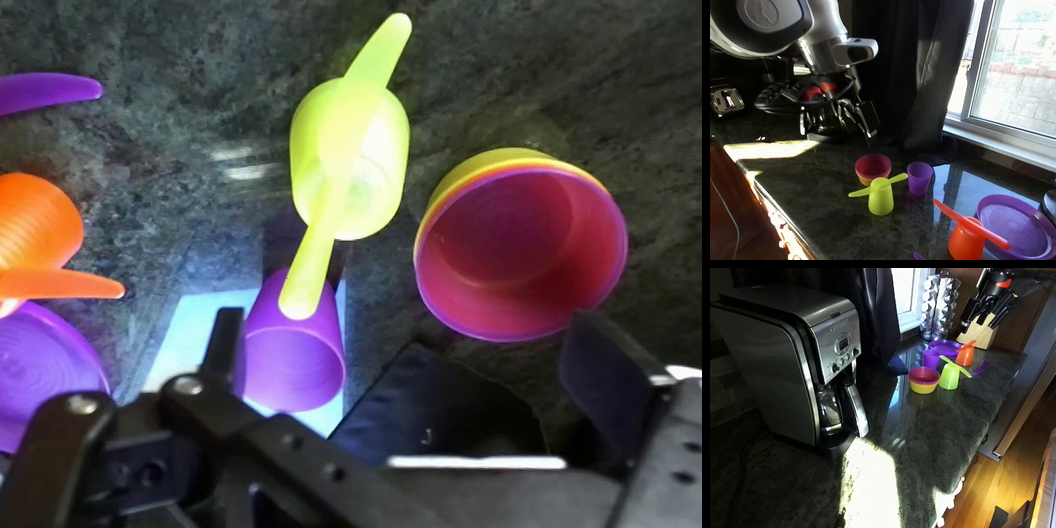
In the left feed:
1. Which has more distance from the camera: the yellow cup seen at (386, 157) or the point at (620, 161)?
the point at (620, 161)
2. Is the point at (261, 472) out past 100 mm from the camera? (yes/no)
no
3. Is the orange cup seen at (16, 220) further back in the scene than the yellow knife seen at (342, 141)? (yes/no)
yes
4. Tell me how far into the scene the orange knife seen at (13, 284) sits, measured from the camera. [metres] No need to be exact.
0.34 m
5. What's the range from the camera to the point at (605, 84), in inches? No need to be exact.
14 in
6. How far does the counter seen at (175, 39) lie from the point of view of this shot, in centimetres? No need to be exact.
35 cm
